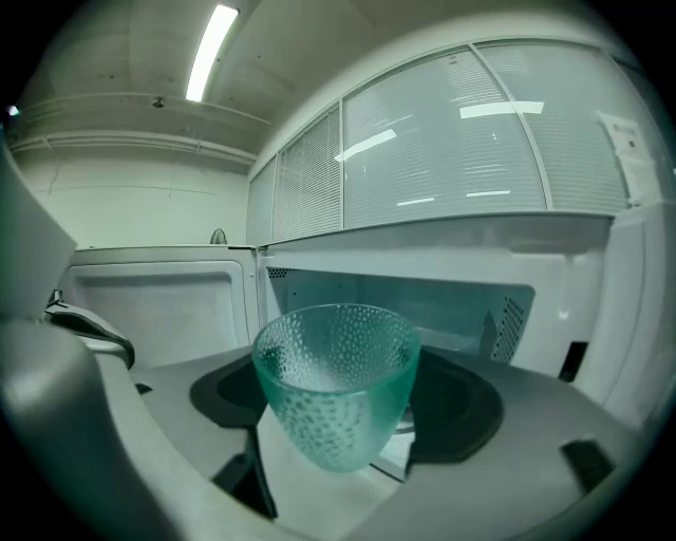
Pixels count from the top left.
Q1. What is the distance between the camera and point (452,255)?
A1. 6.9 cm

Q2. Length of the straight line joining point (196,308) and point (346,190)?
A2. 103.5 cm

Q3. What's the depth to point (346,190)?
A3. 100.1 cm

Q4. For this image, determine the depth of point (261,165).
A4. 205.8 cm

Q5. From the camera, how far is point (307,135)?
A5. 129.3 cm

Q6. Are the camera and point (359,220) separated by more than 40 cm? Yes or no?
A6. yes

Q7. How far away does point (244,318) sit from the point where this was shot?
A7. 21.8 cm

